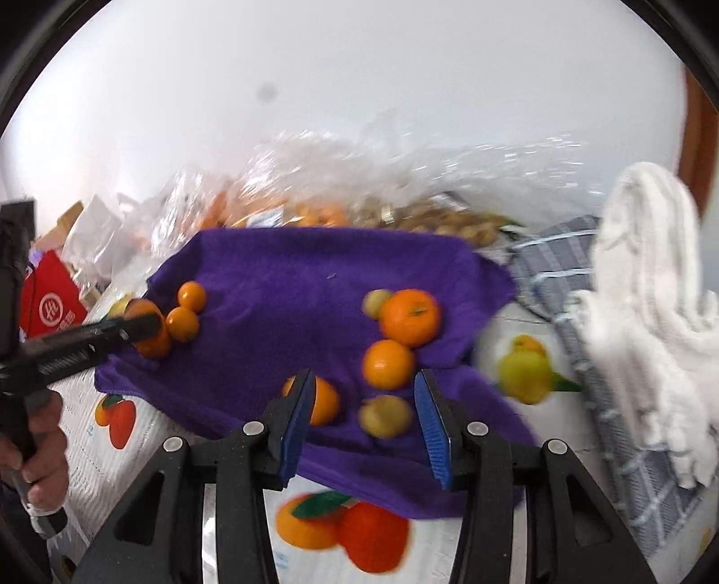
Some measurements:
The spot at pixel (x=562, y=278) is farther from the camera than the yellow-green fruit at (x=387, y=416) by 4.5 cm.
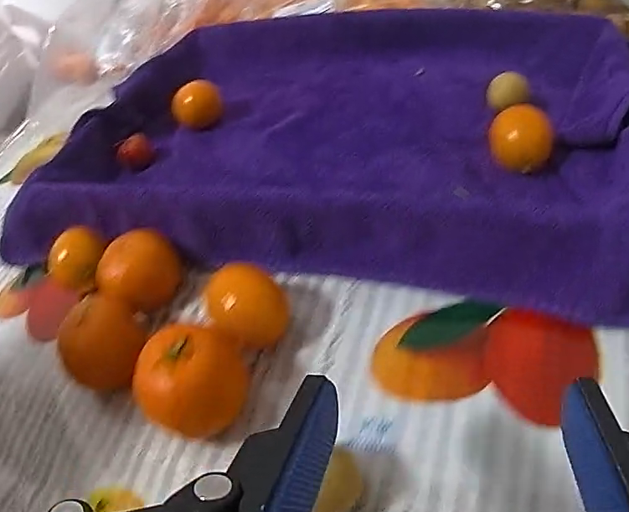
The small red fruit at (x=136, y=150) is farther from the camera than the pale round fruit at (x=508, y=90) by 5.5 cm.
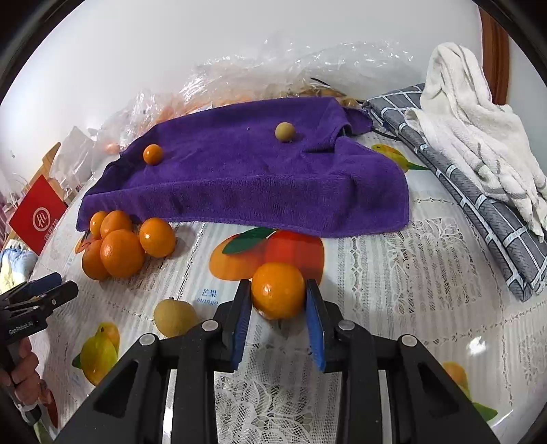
The towel at (x=239, y=181) is farther from the camera than the orange at (x=278, y=290) by 4.6 cm.
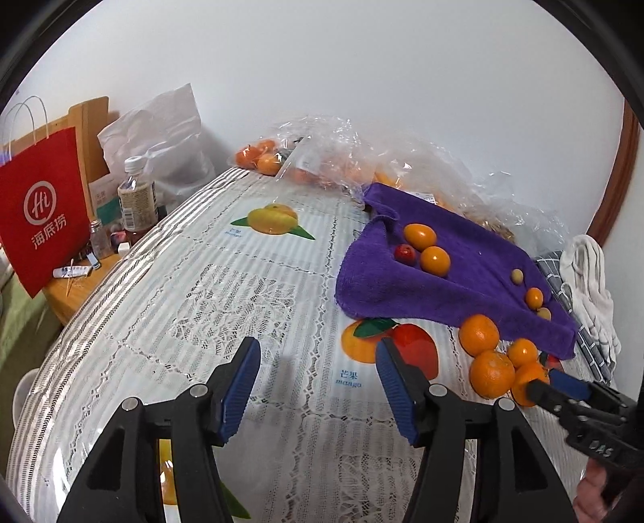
The purple towel at (x=475, y=278) is farther from the camera than the spot at pixel (x=199, y=309) by 11.7 cm.
